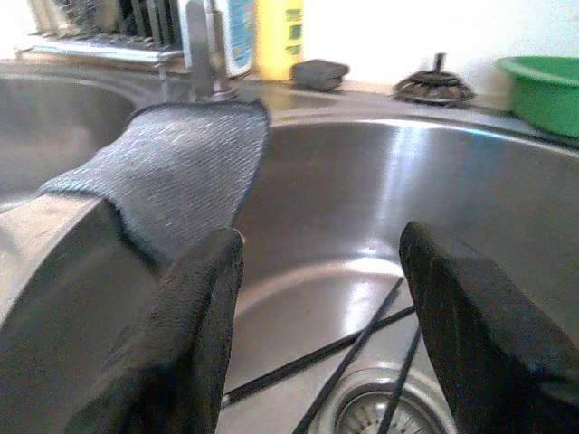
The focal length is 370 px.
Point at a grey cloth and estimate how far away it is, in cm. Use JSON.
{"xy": [177, 174], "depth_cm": 24.3}
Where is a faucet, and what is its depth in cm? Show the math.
Location: (200, 17)
Edges: (183, 53), (224, 46)
Size in pixels = √((224 − 183)² + (53 − 46)²) = 42 px
True size ≈ 3.6 cm
Distance from the camera = focal length × true size ÷ size in pixels = 370 × 3.6 ÷ 42 = 31.7 cm
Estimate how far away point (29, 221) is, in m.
0.18
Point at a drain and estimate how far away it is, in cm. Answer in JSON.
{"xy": [360, 416], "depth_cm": 30.3}
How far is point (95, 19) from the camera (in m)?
0.40
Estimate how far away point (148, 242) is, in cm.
22.5
